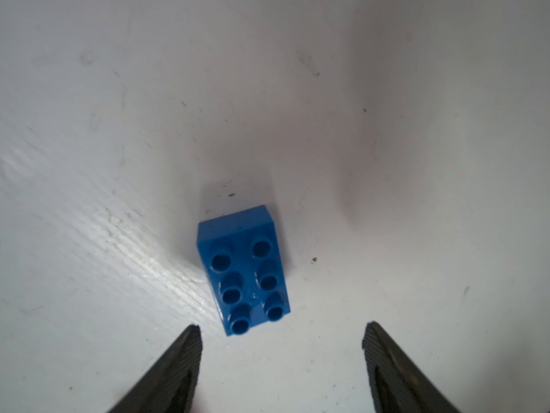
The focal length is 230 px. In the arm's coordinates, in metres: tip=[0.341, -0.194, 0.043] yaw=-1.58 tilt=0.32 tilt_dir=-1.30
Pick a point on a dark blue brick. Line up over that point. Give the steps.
Dark blue brick: at (242, 272)
Spot straight below the gripper: (272, 311)
Error right in the image: about -0.012 m
Error up in the image: about 0.020 m
Image right, in the arm's axes = (cos(yaw), sin(yaw)) = (cos(-1.58), sin(-1.58)) = (-0.009, -1.000)
Image up, in the arm's axes = (-sin(yaw), cos(yaw)) = (1.000, -0.009)
Move = error right * image right + error up * image up = -0.012 * (-0.009, -1.000) + 0.020 * (1.000, -0.009) = (0.020, 0.012) m
New position = tip + move = (0.341, -0.194) + (0.020, 0.012) = (0.361, -0.182) m
Length of the move = sqrt(0.020^2 + 0.012^2) = 0.023 m
Lined up before the move (within 0.02 m)? 0.023 >= 0.02, so no
